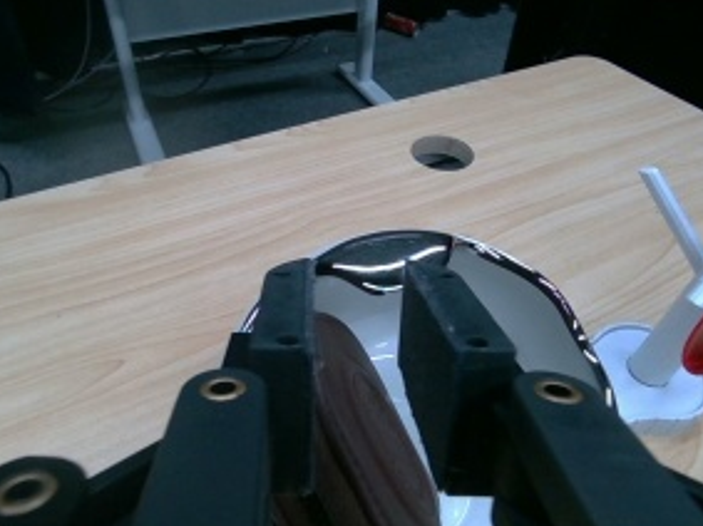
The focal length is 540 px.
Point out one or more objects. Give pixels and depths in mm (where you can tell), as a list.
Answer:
- shiny chrome bowl (527,276): 199 mm
- dark brown wooden disc (356,452)

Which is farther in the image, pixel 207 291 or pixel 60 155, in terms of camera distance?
pixel 60 155

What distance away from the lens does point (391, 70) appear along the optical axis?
2.097 meters

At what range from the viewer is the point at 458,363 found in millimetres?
76

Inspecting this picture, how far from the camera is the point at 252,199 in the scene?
38.6 centimetres

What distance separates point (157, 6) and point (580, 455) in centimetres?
170.3

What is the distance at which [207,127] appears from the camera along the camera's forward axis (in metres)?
1.706

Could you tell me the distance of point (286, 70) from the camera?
6.585 feet

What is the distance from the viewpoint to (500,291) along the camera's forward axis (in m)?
0.207

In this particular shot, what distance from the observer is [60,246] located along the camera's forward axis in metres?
0.339

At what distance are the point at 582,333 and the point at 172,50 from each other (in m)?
2.122

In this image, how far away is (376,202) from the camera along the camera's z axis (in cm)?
39.3

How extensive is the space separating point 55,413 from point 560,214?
0.344 meters

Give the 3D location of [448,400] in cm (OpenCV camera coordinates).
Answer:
(1.4, 2.0, 8.0)

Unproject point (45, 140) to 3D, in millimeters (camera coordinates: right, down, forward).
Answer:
(-956, -386, 1615)

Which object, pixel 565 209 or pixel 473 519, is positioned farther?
pixel 565 209

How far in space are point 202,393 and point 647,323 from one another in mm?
323

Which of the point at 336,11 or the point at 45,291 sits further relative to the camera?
the point at 336,11
